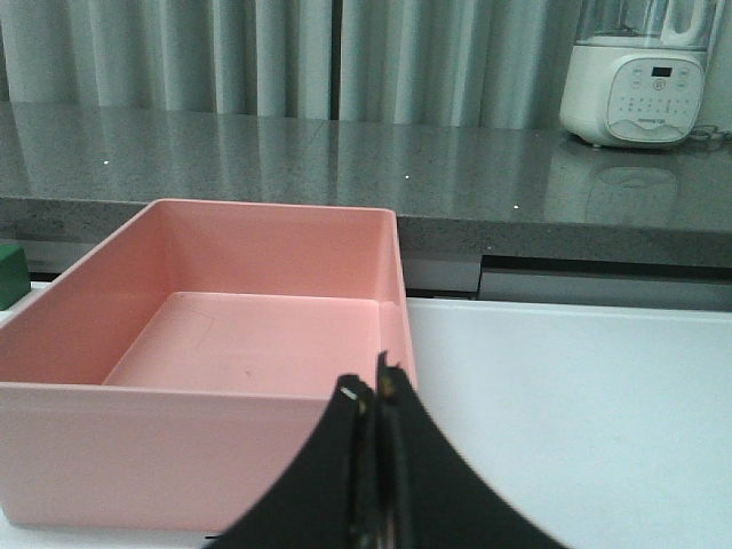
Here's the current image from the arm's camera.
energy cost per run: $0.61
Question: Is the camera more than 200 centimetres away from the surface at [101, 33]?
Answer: no

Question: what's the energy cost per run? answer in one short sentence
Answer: the energy cost per run is $0.61.

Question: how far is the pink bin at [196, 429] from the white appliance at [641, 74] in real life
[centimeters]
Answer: 87 centimetres

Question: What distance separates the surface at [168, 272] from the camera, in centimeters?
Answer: 57 centimetres

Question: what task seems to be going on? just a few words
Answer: unclear, maybe reaching toward a bin

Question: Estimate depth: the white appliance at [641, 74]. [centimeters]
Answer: 88 centimetres

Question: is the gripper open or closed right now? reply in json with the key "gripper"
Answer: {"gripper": "closed"}

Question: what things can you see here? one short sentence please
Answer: there's an empty pink bin on a white table, a white appliance on a grey stone counter, a curtain, part of a green object and the dark gripper.

